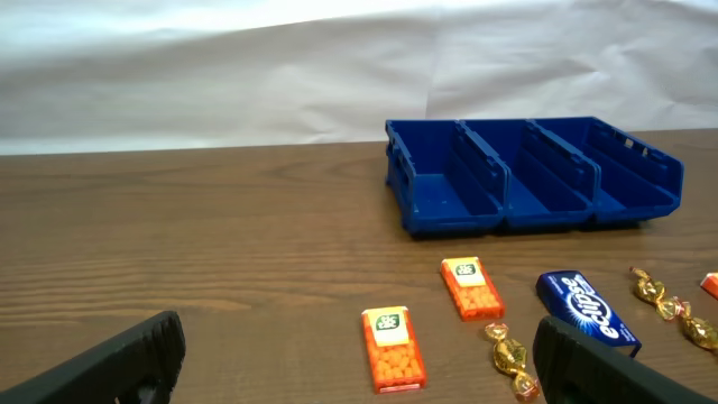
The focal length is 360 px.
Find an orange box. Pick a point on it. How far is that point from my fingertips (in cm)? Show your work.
Where the fingertips would meet: at (352, 337), depth ≈ 9.6 cm
Orange box: at (393, 348), depth ≈ 27.1 cm
Forward = object depth - fingertip depth = 27.1 - 9.6 = 17.5 cm
Right of the fingertips ≈ 3.1 cm
Down from the fingertips ≈ 7.3 cm
Straight-line distance = √(forward² + right² + down²) = √(17.5² + 3.1² + 7.3²) = 19.2 cm
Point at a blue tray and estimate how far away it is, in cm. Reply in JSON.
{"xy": [485, 174], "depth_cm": 40.1}
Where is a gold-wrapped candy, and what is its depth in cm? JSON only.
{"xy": [509, 351], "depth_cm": 27.0}
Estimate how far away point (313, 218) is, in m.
0.44
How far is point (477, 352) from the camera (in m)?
0.28
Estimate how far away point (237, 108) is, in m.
0.57
